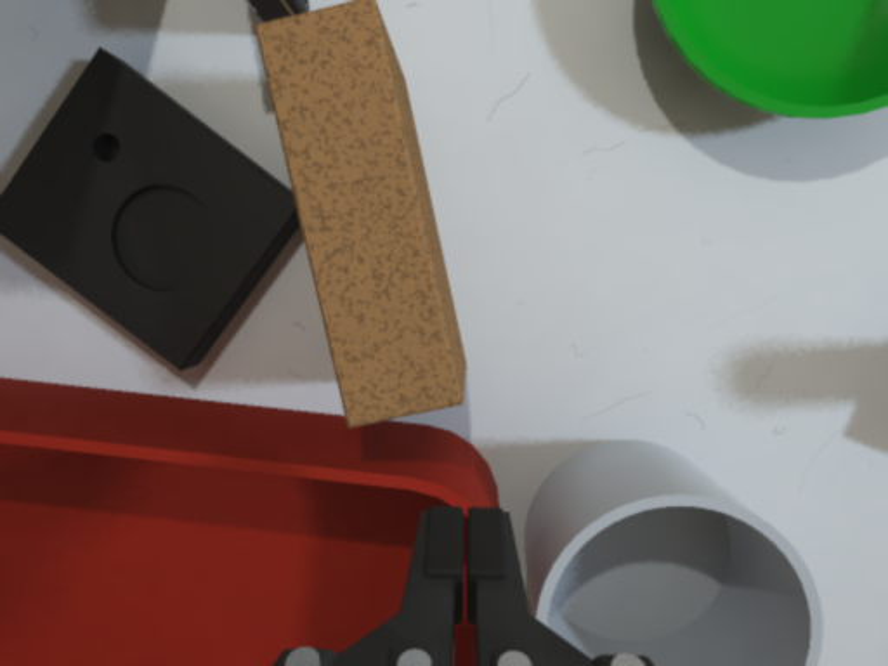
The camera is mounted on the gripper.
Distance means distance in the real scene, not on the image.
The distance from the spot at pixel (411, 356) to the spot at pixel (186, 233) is 0.096 m.
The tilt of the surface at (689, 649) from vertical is 2°.
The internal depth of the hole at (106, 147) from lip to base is 0.007 m.
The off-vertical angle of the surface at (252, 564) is 90°.
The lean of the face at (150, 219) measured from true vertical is 90°.
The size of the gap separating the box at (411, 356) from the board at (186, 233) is 0.010 m.
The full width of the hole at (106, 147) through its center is 0.008 m.
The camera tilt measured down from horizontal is 84°.
